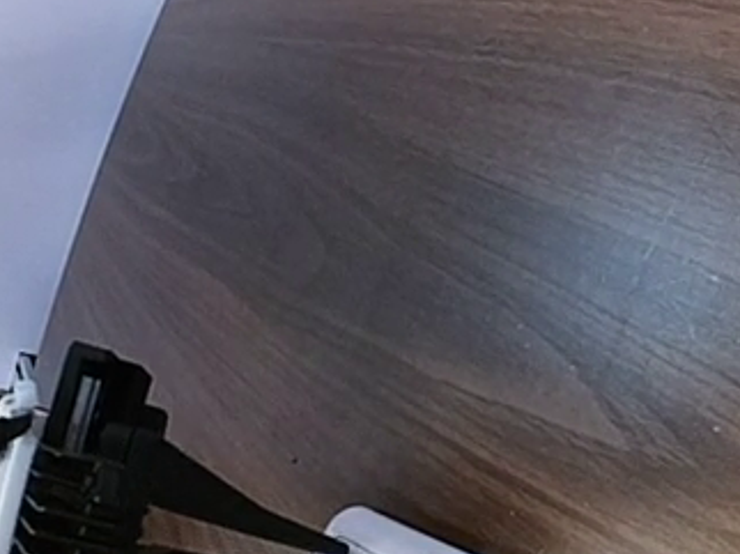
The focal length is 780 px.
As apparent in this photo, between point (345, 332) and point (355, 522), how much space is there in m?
0.086

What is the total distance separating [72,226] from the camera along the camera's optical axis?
771 millimetres

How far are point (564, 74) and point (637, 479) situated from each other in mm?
141

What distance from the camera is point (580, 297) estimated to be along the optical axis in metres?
0.235

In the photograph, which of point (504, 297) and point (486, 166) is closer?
point (504, 297)

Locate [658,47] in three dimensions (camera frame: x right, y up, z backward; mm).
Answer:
(92, 73, -231)

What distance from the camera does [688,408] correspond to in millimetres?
196

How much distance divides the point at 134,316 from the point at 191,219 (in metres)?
0.093

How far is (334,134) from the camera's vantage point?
1.231ft

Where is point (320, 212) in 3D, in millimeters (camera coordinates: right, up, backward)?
(-23, 30, -367)

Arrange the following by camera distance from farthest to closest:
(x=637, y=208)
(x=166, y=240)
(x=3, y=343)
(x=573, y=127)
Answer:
1. (x=3, y=343)
2. (x=166, y=240)
3. (x=573, y=127)
4. (x=637, y=208)

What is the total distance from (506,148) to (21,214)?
0.611 metres

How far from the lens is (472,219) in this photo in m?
0.282

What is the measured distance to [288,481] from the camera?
33.4 centimetres

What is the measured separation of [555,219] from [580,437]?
7.3 centimetres

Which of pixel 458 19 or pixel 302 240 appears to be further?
pixel 302 240

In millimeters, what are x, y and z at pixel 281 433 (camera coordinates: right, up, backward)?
(-40, -71, -349)

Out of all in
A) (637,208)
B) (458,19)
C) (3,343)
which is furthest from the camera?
(3,343)

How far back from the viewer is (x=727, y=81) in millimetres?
208

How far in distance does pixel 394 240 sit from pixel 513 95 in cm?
7.7

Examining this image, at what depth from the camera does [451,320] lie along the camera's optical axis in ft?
0.915

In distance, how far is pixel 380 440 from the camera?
0.293m

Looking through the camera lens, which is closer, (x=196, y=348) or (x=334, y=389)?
(x=334, y=389)
